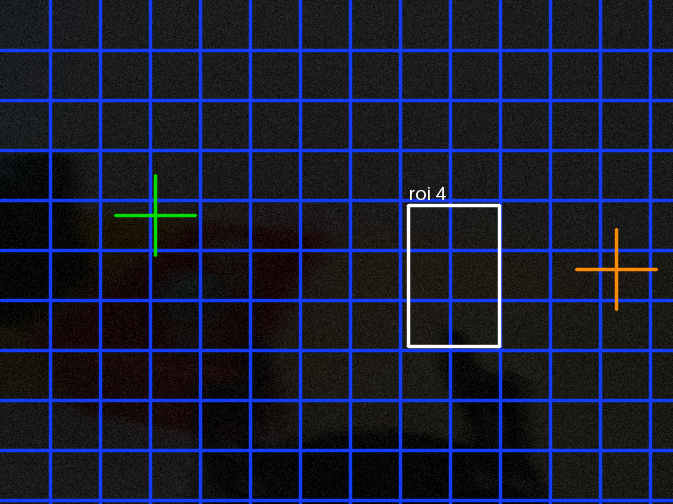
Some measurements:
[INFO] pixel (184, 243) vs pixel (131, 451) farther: pixel (184, 243)
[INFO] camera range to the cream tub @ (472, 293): 17.4 in
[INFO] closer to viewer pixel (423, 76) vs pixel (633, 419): pixel (633, 419)
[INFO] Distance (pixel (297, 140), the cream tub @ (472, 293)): 10.4 in
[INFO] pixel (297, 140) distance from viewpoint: 19.2 in
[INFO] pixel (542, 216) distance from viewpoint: 18.0 in
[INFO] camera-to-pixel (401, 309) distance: 17.2 in
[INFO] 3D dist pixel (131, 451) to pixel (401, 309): 10.7 in
